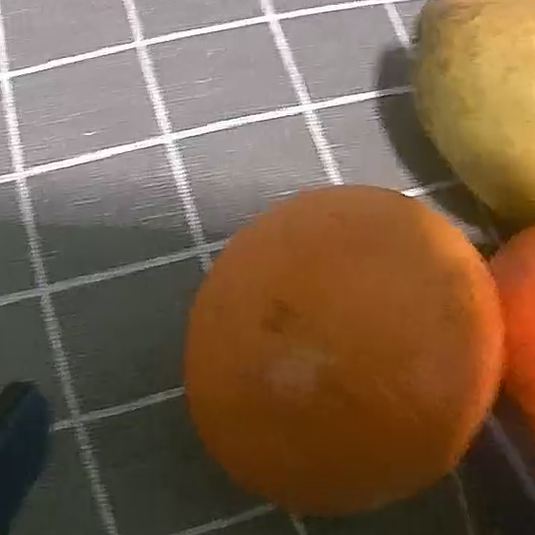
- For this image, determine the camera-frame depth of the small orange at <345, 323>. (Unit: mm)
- Roughly 82mm.
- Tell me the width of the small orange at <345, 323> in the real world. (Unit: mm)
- About 53mm, judging by the image.
